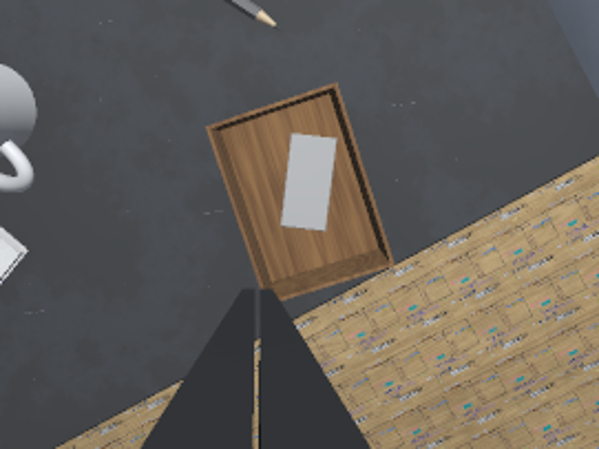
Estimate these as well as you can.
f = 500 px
What's the camera's distance to point 401,321?
[a] 202.7 cm [b] 134.7 cm
Answer:
b
Out of point 458,242 and point 310,67, which one is the farther away?
[a] point 458,242 [b] point 310,67
Answer:
a
Which is further off, the block near 308,182 or point 551,328?
[a] the block near 308,182 [b] point 551,328
Answer:
b
